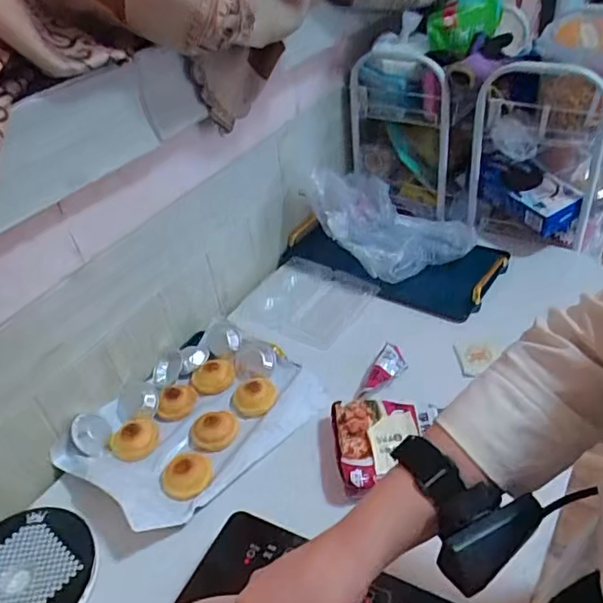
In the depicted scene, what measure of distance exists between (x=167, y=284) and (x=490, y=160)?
0.66 metres

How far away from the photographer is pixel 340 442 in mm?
712

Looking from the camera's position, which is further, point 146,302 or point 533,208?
point 533,208

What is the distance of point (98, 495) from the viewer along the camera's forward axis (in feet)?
2.26

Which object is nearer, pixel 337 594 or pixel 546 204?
pixel 337 594

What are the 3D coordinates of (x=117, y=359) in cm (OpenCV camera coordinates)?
(-27.4, 8.6, 82.9)

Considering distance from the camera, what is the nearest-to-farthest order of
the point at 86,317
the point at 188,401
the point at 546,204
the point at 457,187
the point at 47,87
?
the point at 47,87 → the point at 86,317 → the point at 188,401 → the point at 546,204 → the point at 457,187

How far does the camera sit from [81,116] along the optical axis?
2.118 feet

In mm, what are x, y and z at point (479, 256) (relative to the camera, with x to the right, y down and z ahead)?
(331, -85, 1032)

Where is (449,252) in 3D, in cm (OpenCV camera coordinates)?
(26.8, -8.9, 100.7)

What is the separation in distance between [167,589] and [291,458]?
216 mm

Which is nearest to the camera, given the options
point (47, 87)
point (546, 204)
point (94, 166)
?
point (47, 87)

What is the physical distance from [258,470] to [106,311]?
1.022 feet

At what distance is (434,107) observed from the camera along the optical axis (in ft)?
3.50

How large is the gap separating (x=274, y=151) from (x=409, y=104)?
0.936 ft

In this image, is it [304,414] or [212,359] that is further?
[212,359]

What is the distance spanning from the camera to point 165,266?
884 millimetres

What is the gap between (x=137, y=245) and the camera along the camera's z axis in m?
0.82

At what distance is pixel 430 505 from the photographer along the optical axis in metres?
0.35

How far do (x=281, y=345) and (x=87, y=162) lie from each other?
1.315ft

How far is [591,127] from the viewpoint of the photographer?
946 mm

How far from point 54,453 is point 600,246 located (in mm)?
1190

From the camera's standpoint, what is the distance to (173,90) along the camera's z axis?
71.6 cm
